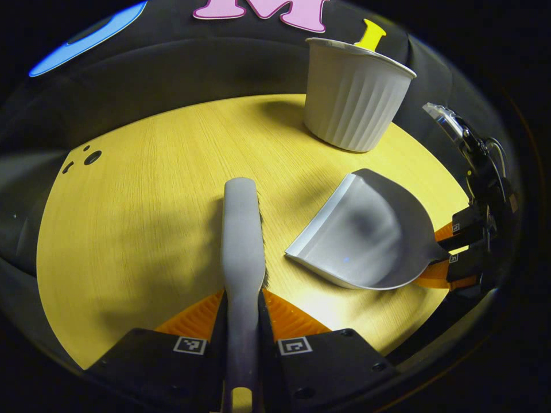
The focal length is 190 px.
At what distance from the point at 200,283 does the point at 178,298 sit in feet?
0.096

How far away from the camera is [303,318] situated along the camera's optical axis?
9.3 centimetres

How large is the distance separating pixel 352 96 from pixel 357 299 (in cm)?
29.5

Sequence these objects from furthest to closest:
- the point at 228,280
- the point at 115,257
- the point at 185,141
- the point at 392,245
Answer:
the point at 185,141 → the point at 392,245 → the point at 115,257 → the point at 228,280

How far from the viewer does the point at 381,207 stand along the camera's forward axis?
0.789 ft

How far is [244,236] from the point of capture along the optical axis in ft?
0.426

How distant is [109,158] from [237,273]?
0.349m

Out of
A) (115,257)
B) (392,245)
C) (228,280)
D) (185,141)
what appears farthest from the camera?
(185,141)

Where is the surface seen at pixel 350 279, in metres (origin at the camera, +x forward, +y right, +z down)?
(0.180, 0.089, 0.091)

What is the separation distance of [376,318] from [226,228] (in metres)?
0.205

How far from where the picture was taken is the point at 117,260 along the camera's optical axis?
0.473ft

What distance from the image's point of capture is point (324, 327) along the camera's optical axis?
3.22 inches

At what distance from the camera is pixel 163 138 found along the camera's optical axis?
0.901 ft

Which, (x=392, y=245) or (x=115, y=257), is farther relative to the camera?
(x=392, y=245)

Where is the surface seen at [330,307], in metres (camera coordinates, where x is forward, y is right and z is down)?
(0.159, 0.063, 0.116)

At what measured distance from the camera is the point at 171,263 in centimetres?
16.0

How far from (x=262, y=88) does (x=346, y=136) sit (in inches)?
11.63

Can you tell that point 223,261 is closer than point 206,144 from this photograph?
Yes

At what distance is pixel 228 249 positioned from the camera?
12.3 centimetres

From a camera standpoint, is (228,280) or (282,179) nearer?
(228,280)

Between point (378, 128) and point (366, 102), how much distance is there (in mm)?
62

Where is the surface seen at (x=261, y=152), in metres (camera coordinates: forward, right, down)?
(0.274, -0.020, -0.095)

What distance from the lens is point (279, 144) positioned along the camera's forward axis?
11.50 inches
